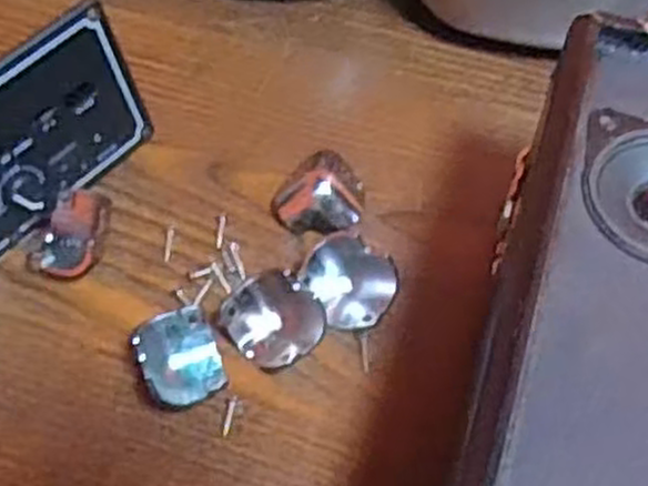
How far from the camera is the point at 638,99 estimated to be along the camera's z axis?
28.0cm

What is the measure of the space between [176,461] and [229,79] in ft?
0.598

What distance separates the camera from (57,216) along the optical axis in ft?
1.144

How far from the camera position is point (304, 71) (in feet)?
1.342

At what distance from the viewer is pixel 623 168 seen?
268mm

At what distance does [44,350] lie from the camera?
1.063 ft

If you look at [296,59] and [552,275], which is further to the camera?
[296,59]

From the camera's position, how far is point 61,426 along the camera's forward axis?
0.307m

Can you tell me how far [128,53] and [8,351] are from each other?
0.154 m

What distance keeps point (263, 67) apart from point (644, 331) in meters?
0.234

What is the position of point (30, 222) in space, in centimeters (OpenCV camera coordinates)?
(-11.5, -0.7, 34.7)

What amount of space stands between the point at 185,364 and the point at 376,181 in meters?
0.117

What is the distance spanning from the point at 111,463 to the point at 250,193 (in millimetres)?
126

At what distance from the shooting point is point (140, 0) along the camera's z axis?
433 millimetres

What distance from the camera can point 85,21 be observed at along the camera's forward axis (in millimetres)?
337

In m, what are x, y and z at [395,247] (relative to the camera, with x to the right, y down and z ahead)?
(0.029, 0.003, 0.354)

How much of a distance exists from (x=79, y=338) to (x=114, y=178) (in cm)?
7.6

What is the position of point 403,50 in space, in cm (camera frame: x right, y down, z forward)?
(3.7, -8.9, 41.9)

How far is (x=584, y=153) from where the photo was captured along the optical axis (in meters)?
0.267
